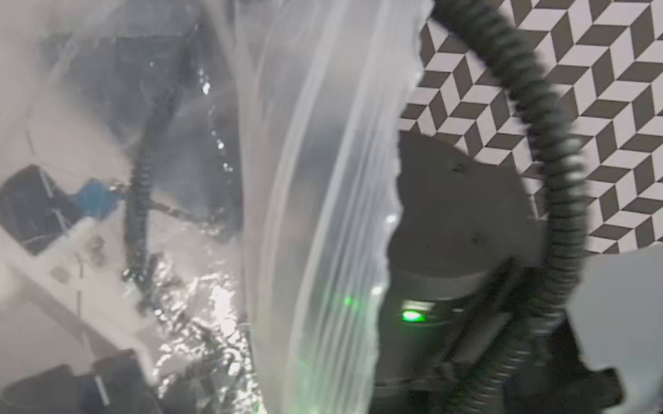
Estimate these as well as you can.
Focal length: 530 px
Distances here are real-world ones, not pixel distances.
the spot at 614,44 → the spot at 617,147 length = 9.3cm
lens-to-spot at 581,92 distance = 56.6cm
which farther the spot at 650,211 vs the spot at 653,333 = the spot at 650,211
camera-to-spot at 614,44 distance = 54.3cm
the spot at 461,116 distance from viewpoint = 60.4cm
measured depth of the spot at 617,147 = 57.7cm
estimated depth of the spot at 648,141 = 56.8cm
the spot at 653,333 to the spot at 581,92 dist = 43.6cm
